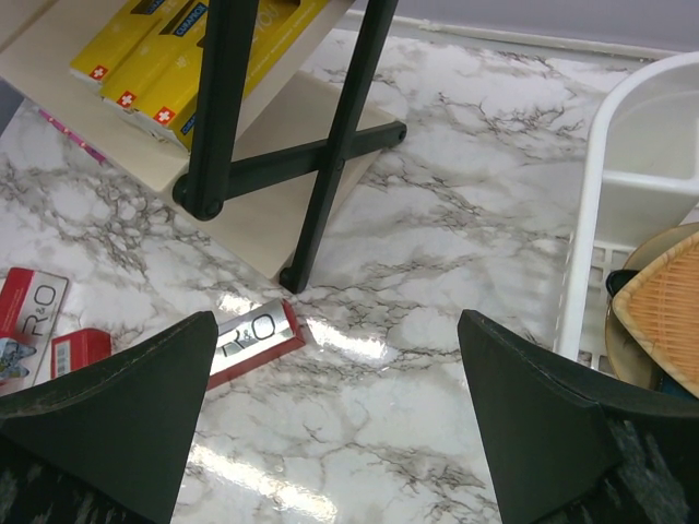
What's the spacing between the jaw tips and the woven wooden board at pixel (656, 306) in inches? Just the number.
13

